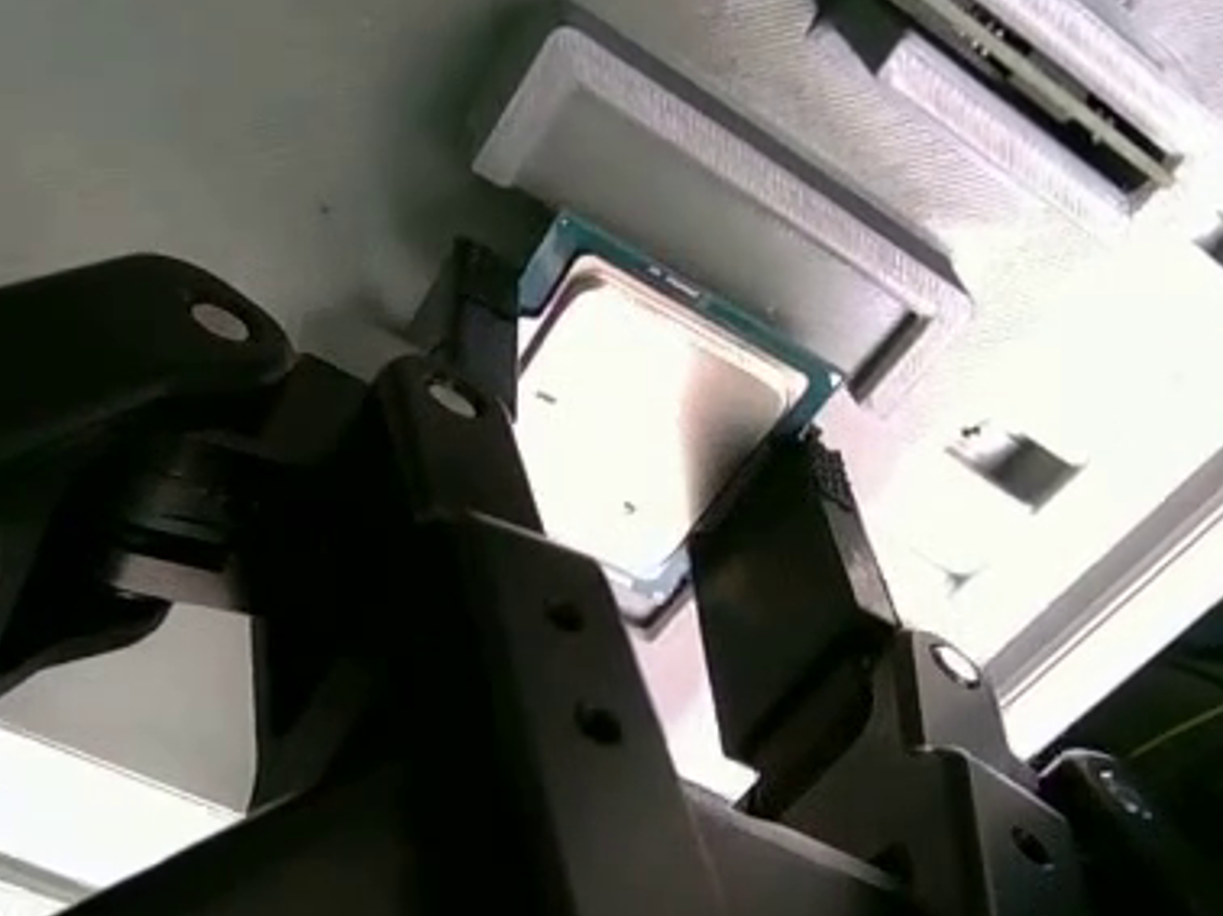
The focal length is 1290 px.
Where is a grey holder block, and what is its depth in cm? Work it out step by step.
Pixel: (603, 137)
Opposite edges: (511, 81), (946, 338)
Size in pixels = √((946 - 511)² + (338 - 81)²) = 505 px
True size ≈ 5.8 cm
Distance = focal length · true size / size in pixels = 1290 · 5.8 / 505 = 14.8 cm
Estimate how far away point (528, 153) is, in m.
0.137
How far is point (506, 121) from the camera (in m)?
0.134
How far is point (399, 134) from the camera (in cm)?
14.5
